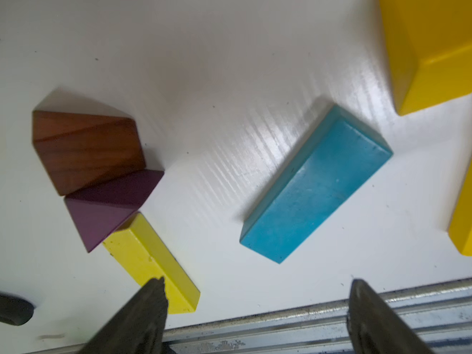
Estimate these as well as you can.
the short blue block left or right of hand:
Right.
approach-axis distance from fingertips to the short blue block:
3.1 cm.
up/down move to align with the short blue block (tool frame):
4.3 cm up.
